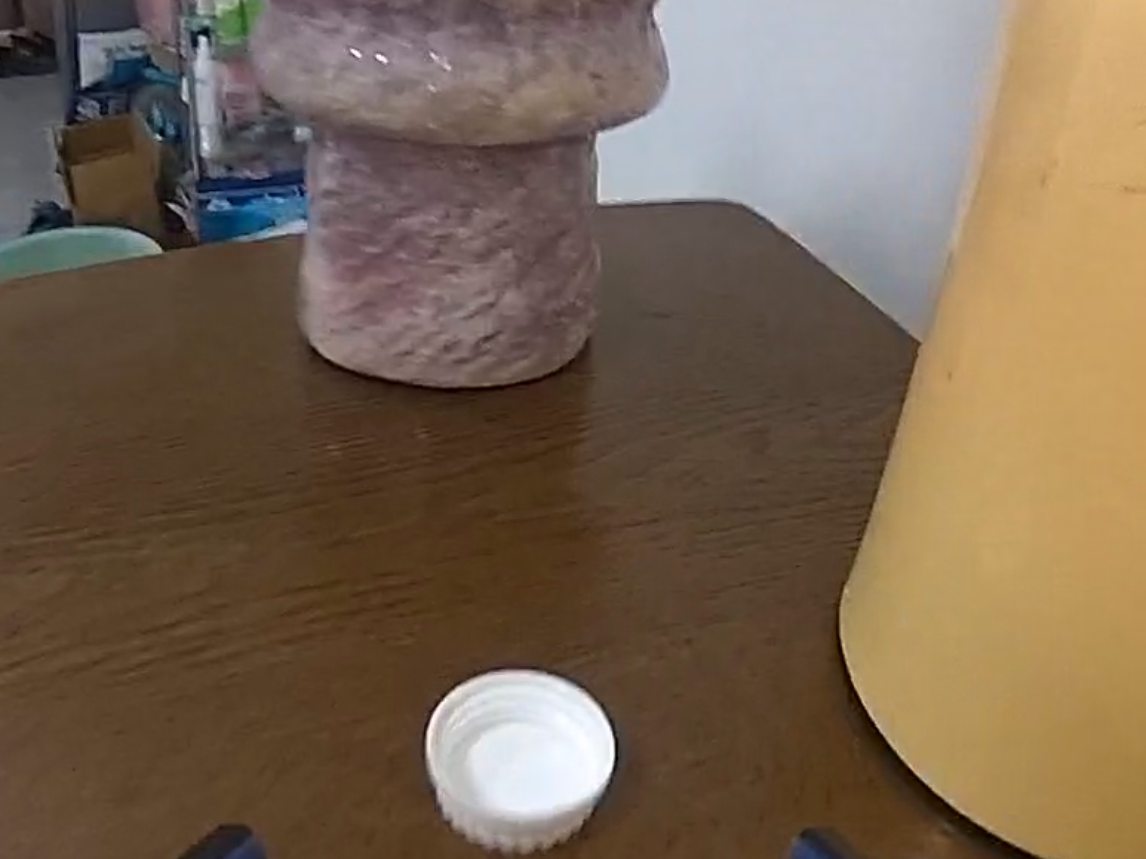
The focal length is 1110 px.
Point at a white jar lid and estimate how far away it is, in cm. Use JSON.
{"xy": [516, 749], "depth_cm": 24.0}
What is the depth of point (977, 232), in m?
0.208
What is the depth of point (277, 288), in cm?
42.9
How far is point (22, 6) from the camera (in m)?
3.490
